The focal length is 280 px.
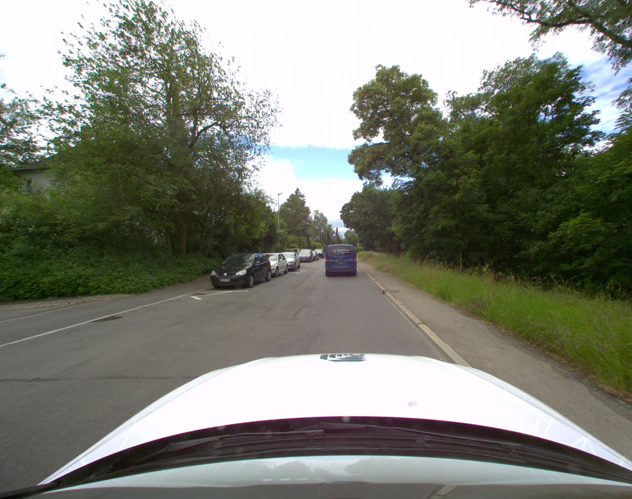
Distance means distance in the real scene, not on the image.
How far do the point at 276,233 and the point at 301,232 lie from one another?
124 ft

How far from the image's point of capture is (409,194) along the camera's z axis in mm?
20020

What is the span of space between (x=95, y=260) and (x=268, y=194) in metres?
12.0

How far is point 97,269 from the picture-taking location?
1050 centimetres

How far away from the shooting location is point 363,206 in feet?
116

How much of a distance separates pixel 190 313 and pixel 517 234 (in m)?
16.8

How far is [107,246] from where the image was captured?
503 inches

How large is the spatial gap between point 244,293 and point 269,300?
204 centimetres

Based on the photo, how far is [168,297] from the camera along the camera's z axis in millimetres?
9700

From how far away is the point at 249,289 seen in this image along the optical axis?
1117 centimetres

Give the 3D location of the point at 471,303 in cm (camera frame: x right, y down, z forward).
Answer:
(343, 118, 579)

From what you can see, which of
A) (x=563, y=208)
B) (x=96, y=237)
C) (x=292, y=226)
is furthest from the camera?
(x=292, y=226)

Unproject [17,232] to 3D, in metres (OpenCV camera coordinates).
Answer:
(-10.08, -0.57, 10.26)

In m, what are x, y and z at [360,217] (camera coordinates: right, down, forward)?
(5.66, -3.92, 34.11)

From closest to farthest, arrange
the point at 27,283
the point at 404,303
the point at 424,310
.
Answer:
the point at 424,310
the point at 404,303
the point at 27,283

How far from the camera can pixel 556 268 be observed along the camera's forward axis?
13104mm

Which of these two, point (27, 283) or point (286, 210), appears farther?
point (286, 210)

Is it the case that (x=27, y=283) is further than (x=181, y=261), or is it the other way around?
(x=181, y=261)

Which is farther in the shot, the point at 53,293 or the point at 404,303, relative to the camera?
the point at 53,293

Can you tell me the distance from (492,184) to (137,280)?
65.6 feet

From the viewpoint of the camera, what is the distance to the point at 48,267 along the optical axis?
9883mm

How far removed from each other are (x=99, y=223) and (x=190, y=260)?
12.6ft

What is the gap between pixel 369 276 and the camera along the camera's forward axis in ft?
50.0
